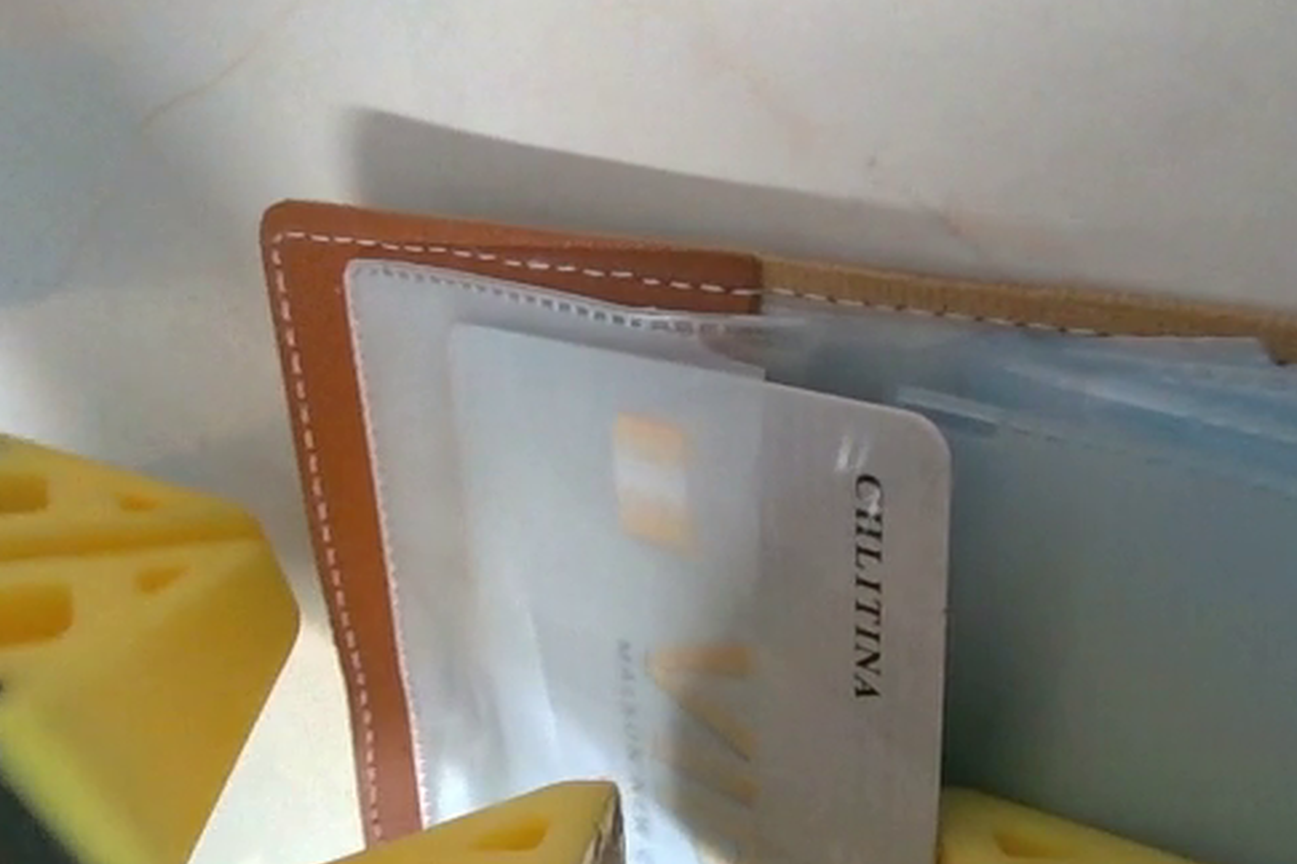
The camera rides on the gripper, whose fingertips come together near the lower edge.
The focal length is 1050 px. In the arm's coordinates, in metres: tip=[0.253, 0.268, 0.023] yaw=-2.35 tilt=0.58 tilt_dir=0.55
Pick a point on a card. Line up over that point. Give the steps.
Card: pixel (707, 589)
Where the gripper would land: (772, 830)
Offset right in the image ~ -0.006 m
Offset up in the image ~ 0.024 m
Image right, in the arm's axes = (cos(yaw), sin(yaw)) = (cos(-2.35), sin(-2.35)) = (-0.703, -0.711)
Image up, in the arm's axes = (-sin(yaw), cos(yaw)) = (0.711, -0.703)
Move = offset right * image right + offset up * image up = -0.006 * (-0.703, -0.711) + 0.024 * (0.711, -0.703) = (0.021, -0.013) m
Target = tip + move = (0.253, 0.268) + (0.021, -0.013) = (0.274, 0.255) m
Length of the move = sqrt(0.021**2 + (-0.013)**2) = 0.025 m
Lined up before moving (within 0.02 m)? 0.025 >= 0.02, so no
